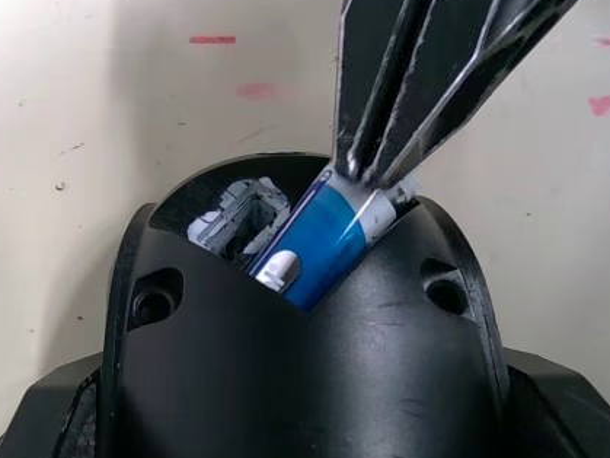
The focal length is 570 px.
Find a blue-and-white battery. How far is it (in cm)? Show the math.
Pixel: (341, 218)
Endpoints: (299, 202), (365, 253)
Size in pixels = √((365 − 299)² + (253 − 202)²) = 83 px
Real size ≈ 1.2 cm
Depth = focal length × real size ÷ size in pixels = 570 × 1.2 ÷ 83 = 8.2 cm
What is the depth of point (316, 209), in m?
0.084
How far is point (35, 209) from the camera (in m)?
0.129
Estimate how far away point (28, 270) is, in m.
0.122
